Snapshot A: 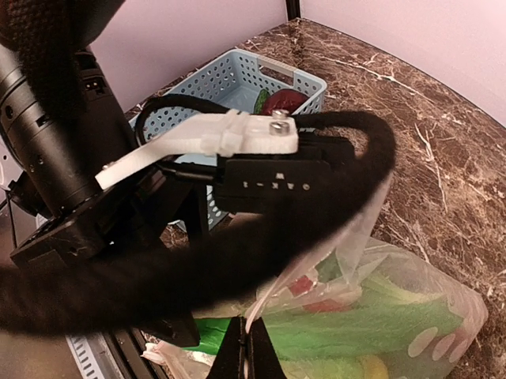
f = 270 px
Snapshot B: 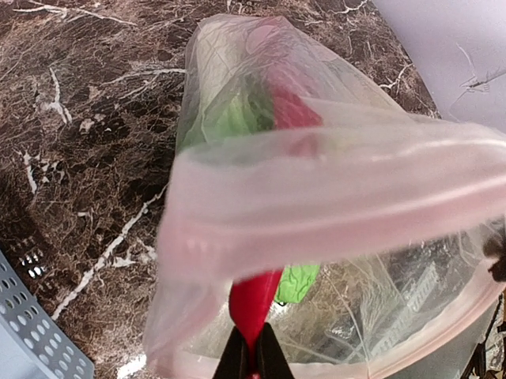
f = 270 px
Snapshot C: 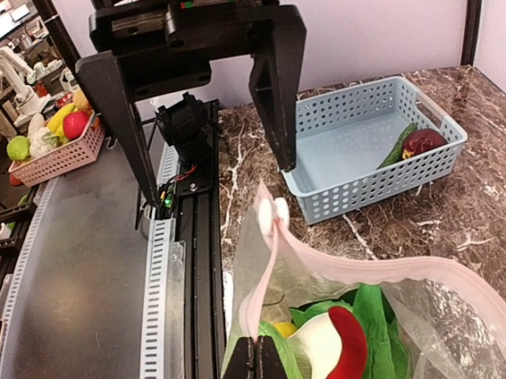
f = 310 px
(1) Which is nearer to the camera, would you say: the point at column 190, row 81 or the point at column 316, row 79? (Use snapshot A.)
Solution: the point at column 316, row 79
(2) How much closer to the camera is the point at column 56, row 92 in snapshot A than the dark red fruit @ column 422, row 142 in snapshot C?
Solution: 335 mm
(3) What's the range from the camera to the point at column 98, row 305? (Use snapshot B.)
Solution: 200 mm
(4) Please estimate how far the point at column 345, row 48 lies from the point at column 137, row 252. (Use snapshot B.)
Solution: 412 mm
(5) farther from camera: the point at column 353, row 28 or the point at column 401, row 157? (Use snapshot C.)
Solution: the point at column 353, row 28
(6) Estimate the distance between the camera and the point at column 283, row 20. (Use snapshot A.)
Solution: 705 mm
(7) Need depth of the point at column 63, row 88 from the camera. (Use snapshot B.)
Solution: 213 mm
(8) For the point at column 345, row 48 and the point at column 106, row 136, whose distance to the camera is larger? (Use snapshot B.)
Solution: the point at column 345, row 48
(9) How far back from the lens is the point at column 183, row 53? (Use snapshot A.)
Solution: 585 mm
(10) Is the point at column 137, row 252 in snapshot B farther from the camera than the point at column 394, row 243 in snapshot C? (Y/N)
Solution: N
